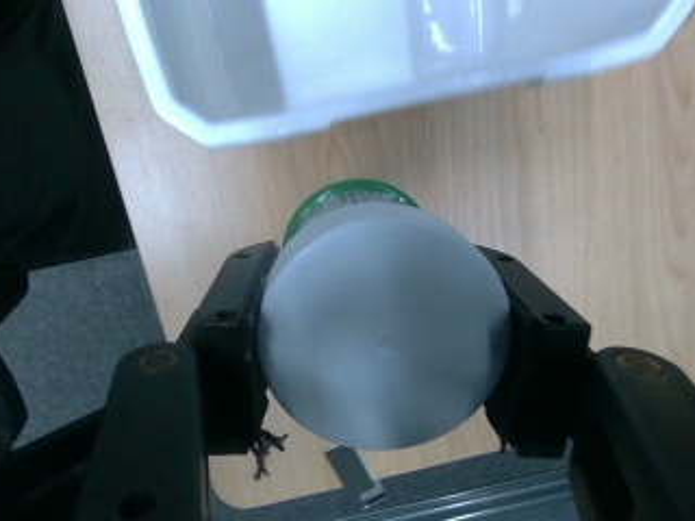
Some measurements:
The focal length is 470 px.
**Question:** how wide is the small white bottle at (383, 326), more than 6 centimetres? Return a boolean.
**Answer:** false

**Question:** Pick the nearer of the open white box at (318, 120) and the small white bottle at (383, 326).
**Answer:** the small white bottle

